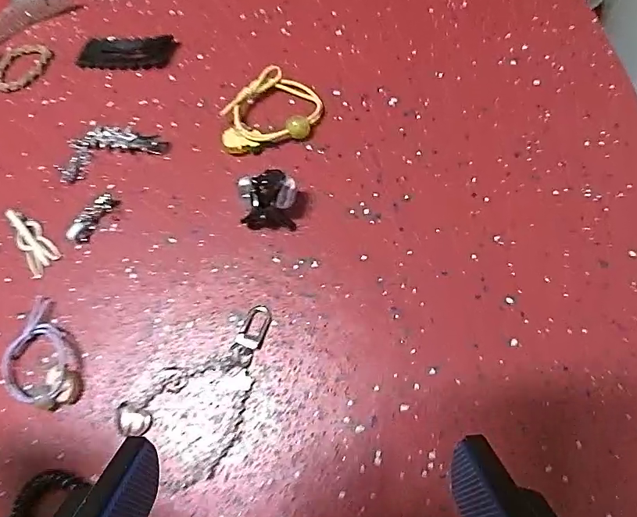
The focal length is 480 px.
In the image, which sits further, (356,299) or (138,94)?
(138,94)

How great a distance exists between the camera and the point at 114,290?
0.249 m

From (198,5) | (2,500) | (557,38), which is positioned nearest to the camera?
(2,500)

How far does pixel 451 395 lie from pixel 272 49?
0.782 feet

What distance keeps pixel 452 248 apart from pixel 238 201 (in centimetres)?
11.7

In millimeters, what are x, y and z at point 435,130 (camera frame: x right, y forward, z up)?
(67, 265, 75)

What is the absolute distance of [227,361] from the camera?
0.756 feet

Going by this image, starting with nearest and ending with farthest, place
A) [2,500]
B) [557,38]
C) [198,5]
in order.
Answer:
[2,500]
[557,38]
[198,5]

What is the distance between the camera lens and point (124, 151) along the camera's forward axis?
0.280 m

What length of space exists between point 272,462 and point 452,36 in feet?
0.928

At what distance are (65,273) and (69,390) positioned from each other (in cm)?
7.1

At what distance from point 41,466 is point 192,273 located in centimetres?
14.2

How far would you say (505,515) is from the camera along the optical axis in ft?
0.258

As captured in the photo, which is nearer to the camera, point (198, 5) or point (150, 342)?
point (150, 342)

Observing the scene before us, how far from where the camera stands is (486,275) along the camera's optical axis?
0.234 m

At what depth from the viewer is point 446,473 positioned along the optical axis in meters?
0.203

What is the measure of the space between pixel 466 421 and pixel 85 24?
0.401 metres

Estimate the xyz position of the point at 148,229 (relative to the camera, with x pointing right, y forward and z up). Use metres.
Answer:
(-0.096, 0.260, 0.018)

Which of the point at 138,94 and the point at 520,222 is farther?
the point at 138,94

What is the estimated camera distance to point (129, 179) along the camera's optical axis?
0.273 m

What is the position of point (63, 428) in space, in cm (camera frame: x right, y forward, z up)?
(-14.0, 22.5, -9.0)

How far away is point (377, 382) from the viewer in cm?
22.1

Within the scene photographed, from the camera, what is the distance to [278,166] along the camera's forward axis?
26.5 centimetres
